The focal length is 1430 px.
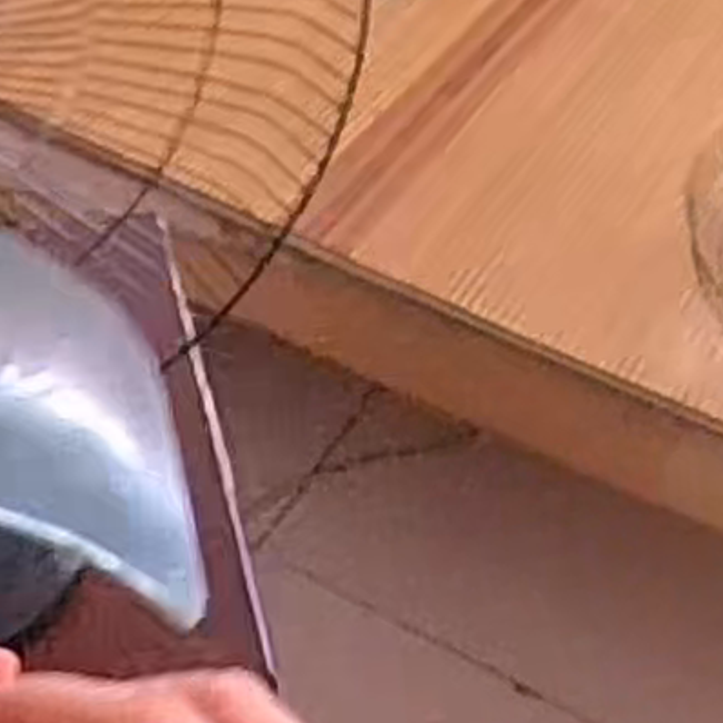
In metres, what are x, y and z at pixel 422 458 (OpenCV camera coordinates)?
(0.052, 0.085, 1.267)

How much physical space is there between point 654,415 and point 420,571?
0.373m

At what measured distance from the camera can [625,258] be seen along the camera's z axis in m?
1.001

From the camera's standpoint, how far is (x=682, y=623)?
1.218 metres

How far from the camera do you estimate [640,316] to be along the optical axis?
97.6 cm

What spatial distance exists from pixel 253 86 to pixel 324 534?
2.470 feet

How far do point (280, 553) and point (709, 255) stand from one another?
476 mm

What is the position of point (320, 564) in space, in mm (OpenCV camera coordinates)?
(-37, 178, 1264)

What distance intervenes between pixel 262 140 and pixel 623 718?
817 millimetres

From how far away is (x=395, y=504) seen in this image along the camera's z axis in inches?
50.06

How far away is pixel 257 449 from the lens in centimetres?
123.0

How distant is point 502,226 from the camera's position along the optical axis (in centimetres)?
103.2

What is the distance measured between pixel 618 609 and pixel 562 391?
0.319 meters

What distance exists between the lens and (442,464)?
1.268 m

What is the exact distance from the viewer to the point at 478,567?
126.9cm

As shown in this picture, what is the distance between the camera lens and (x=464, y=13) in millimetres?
1218

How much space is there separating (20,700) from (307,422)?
1048 mm

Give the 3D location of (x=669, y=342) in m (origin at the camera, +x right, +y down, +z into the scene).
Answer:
(0.200, -0.013, 0.957)
